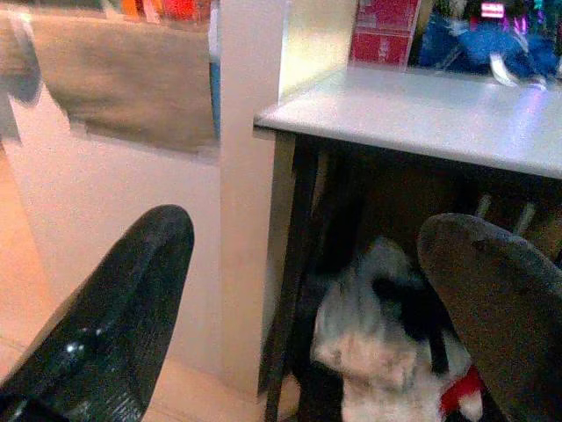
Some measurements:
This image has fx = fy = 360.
The z-distance from the camera to the spot at pixel (220, 372) is 84 cm.
The image puts the spot at pixel (473, 323) at a depth of 8 cm.
distance from the spot at pixel (220, 372) to the spot at pixel (428, 147) is roughly 72 cm
Relative to the camera, the spot at pixel (219, 344) sits at a depth of 81 cm.
Comparing how far the spot at pixel (94, 340) and the spot at pixel (29, 61) are from the camera, the farther is the spot at pixel (29, 61).
The image puts the spot at pixel (233, 225) at a depth of 63 cm.
The scene depth at the spot at pixel (428, 147) is 36 cm.
